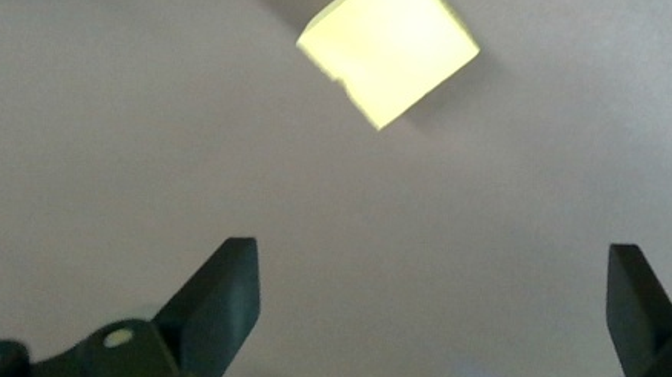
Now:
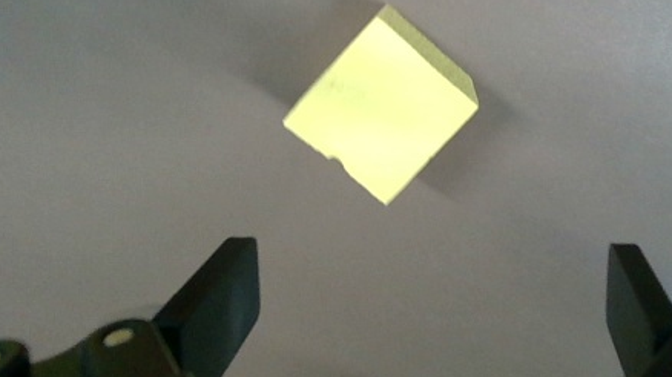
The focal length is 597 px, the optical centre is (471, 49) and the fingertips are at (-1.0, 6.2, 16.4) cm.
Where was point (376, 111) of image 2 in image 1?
[385, 42]
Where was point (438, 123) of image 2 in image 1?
[439, 62]
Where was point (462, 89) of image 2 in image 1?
[467, 35]
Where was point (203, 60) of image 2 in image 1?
out of view
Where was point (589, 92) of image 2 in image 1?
[570, 57]
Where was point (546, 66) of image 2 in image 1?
[536, 28]
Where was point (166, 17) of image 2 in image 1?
out of view
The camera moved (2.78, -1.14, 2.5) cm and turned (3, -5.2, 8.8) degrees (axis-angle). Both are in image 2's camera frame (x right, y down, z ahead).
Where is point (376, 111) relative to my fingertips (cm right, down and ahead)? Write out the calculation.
In image 1: (385, 42)
Lens distortion: small
Without the rotation = (385, 42) rotated by (-3, 5.2, -8.8) degrees = (442, 82)
Shift in x = 442 − 376 = 66 px
Pixels from centre = 442 − 471 = -29 px
Depth = (focal length × move right − pixels from centre × move ahead) / shift = (597 × 2.78 − (-29) × 2.5) / 66 = (1659.66 − (-72.5)) / 66 = 1732.16 / 66 = 26.2 cm
Right of the camera = (x − centre x) × depth / focal length = (376 − 471) × 26.2 / 597 = -4.2 cm
Down from the camera = (y − centre y) × depth / focal length = (111 − 49) × 26.2 / 597 = 2.7 cm
Offset = (right, down, depth) − fingertips = (-4.2, 2.7, 26.2) − (-1.0, 6.2, 16.4) = (-3.2, -3.5, 9.8) cm
Between the fingers? no
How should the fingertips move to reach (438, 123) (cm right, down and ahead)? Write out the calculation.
In image 1: (439, 62)
Lens distortion: small
Without the rotation = (439, 62) rotated by (-3, 5.2, -8.8) degrees = (498, 94)
Shift in x = 498 − 438 = 60 px
Pixels from centre = 498 − 471 = 27 px
Depth = (focal length × move right − pixels from centre × move ahead) / shift = (597 × 2.78 − 27 × 2.5) / 60 = (1659.66 − 67.5) / 60 = 1592.16 / 60 = 26.5 cm
Right of the camera = (x − centre x) × depth / focal length = (438 − 471) × 26.5 / 597 = -1.5 cm
Down from the camera = (y − centre y) × depth / focal length = (123 − 49) × 26.5 / 597 = 3.3 cm
Offset = (right, down, depth) − fingertips = (-1.5, 3.3, 26.5) − (-1.0, 6.2, 16.4) = (-0.5, -2.9, 10.1) cm
Between the fingers? no
